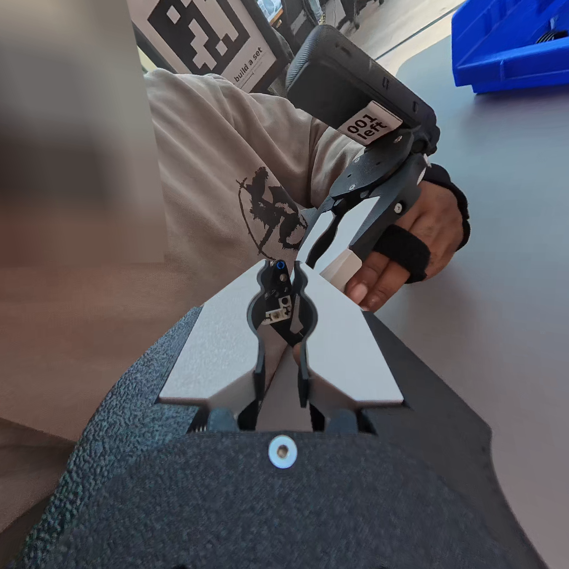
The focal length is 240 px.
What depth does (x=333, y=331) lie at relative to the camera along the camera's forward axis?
0.08 meters

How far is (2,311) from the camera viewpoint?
7.37 inches

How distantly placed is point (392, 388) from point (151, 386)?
6.7cm

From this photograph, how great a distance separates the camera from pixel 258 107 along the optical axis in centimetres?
33.2

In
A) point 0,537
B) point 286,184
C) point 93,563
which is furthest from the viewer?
point 286,184

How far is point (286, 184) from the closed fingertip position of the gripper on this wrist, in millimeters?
268

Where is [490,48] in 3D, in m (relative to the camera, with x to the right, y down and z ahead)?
(0.279, -0.320, 0.324)

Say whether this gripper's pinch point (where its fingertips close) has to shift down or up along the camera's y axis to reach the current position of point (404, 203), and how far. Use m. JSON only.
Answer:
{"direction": "up", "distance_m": 0.034}

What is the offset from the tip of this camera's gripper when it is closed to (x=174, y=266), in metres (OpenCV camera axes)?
(-0.114, -0.005, 0.096)

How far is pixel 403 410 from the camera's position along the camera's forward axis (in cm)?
6.1

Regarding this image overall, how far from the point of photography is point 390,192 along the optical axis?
0.473 feet

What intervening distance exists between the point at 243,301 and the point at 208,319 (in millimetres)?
16

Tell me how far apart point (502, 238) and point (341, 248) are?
0.19m

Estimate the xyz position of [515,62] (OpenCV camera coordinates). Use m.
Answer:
(0.260, -0.251, 0.269)

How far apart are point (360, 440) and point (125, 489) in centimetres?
4.7

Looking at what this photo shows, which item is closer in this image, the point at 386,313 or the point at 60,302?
the point at 60,302

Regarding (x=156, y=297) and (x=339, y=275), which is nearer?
(x=339, y=275)

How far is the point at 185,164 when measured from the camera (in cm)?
26.5

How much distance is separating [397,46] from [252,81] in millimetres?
2686

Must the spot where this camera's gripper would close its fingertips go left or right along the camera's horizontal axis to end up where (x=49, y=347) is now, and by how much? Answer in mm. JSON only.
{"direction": "left", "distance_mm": 198}

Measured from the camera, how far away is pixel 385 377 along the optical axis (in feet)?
0.23

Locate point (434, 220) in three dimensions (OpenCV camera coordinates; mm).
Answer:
(104, -44, 166)

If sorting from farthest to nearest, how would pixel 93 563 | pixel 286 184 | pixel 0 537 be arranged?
pixel 286 184
pixel 0 537
pixel 93 563

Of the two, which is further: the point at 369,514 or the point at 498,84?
the point at 498,84

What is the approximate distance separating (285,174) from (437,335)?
29.3cm

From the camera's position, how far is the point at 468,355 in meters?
0.20

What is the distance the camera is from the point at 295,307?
0.16 meters
